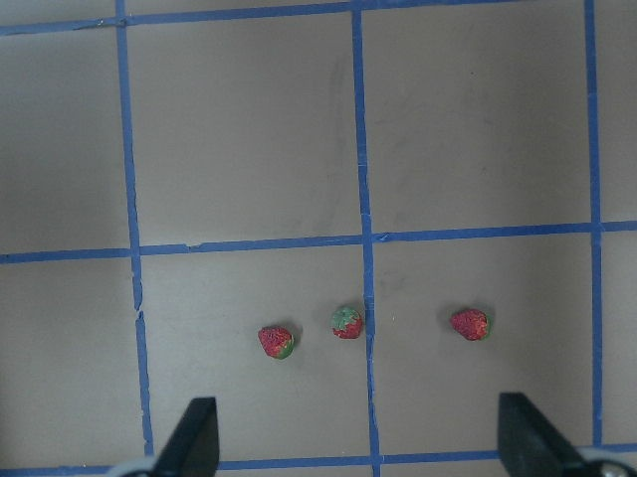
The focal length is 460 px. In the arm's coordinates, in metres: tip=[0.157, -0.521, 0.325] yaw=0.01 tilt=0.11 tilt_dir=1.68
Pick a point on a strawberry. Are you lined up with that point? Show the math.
Strawberry: at (345, 318)
Where the gripper would land: (338, 297)
Error right in the picture ≈ 0.007 m
Error up in the picture ≈ -0.019 m
Picture right, in the arm's axes = (cos(yaw), sin(yaw)) = (cos(0.01), sin(0.01)) = (1.000, 0.010)
Picture up, in the arm's axes = (-sin(yaw), cos(yaw)) = (-0.010, 1.000)
Move = error right × picture right + error up × picture up = 0.007 × (1.000, 0.010) + (-0.019) × (-0.010, 1.000) = (0.007, -0.019) m
Target = tip + move = (0.157, -0.521) + (0.007, -0.019) = (0.164, -0.540) m
Length of the move = √(0.007² + (-0.019)²) = 0.02025 m
Lined up (within 0.02 m)? 0.02025 ≥ 0.02, so no
